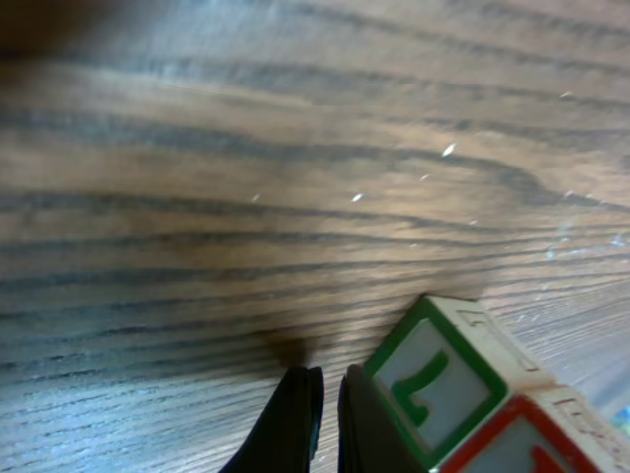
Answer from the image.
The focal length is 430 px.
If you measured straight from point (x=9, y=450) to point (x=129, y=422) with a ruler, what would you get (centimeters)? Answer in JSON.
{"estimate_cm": 1.9}

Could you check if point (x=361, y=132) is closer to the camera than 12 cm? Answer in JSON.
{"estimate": true}

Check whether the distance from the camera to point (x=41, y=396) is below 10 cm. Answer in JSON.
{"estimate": true}

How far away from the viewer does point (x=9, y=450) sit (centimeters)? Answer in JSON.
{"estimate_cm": 6.9}

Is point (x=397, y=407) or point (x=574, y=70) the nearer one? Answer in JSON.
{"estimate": "point (x=574, y=70)"}

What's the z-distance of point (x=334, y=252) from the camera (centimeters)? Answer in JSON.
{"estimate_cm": 7.8}

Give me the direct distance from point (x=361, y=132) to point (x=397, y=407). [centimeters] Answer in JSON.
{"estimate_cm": 7.3}

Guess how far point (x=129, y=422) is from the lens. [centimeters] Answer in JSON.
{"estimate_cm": 8.0}

